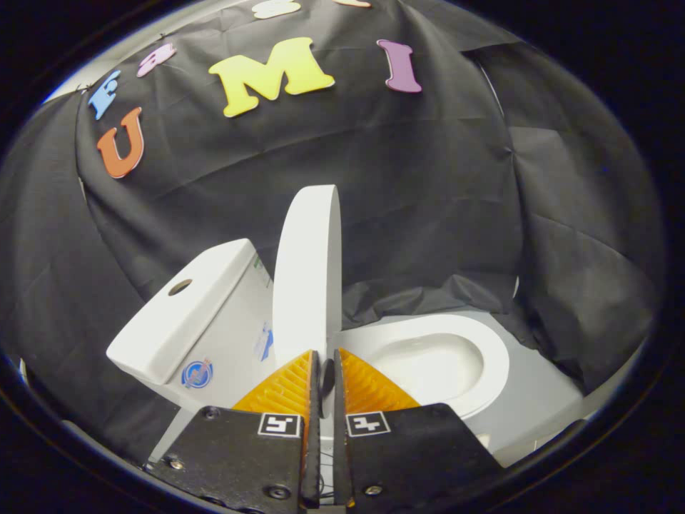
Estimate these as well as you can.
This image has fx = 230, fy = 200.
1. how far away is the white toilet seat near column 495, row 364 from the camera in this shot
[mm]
Approximately 379mm
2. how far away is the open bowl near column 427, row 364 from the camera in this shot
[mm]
Approximately 516mm
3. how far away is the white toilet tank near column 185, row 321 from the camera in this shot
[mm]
Approximately 222mm
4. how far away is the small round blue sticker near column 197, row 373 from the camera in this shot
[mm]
Approximately 209mm
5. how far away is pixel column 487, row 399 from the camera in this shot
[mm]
Approximately 315mm
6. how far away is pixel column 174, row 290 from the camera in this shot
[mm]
Approximately 320mm
